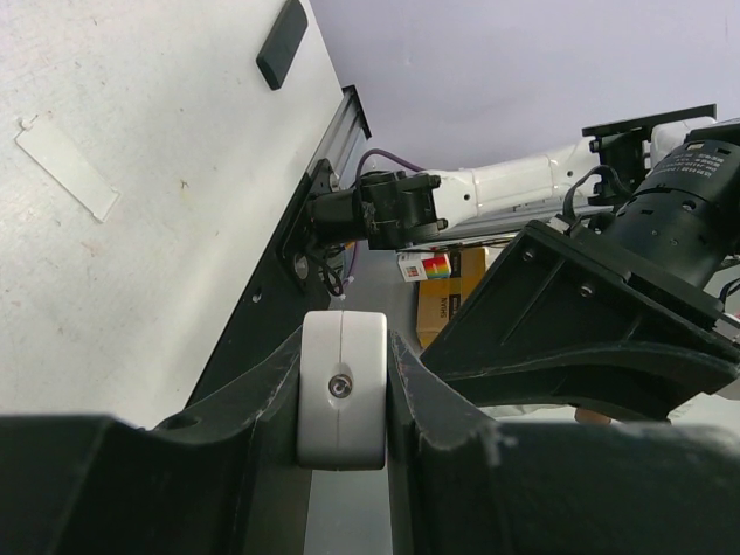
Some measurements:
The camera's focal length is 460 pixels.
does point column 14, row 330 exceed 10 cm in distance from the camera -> yes
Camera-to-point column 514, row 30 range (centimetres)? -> 65.7 cm
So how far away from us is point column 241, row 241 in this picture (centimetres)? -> 42.0 cm
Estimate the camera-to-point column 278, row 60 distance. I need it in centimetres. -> 50.3 cm
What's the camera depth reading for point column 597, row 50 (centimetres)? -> 66.6 cm
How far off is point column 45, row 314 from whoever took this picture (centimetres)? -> 24.2 cm
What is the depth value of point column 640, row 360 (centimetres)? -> 18.8 cm
